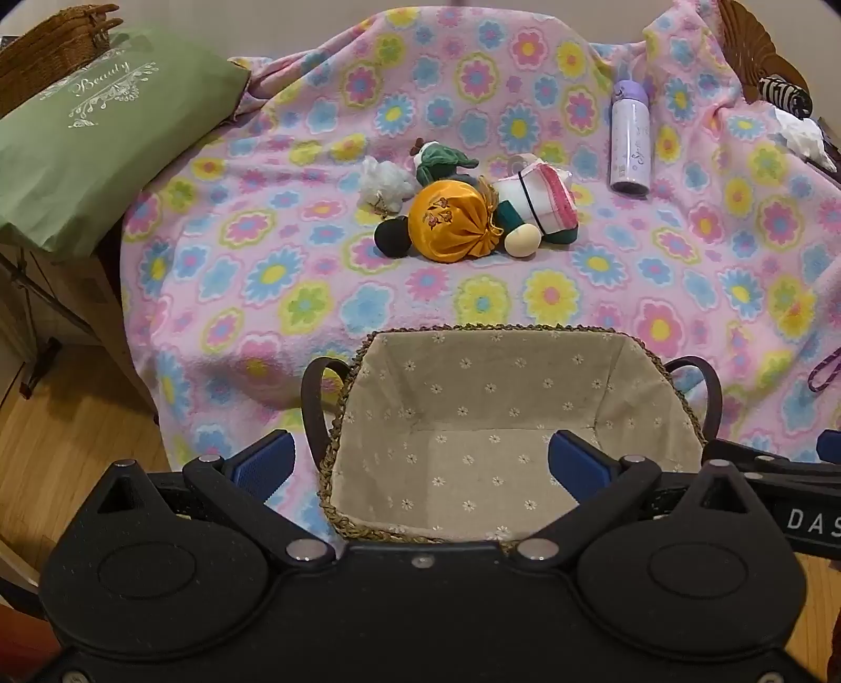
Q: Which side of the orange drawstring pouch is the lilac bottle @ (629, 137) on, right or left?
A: right
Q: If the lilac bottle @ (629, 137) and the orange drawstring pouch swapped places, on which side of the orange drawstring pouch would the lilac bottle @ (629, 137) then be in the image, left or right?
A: left
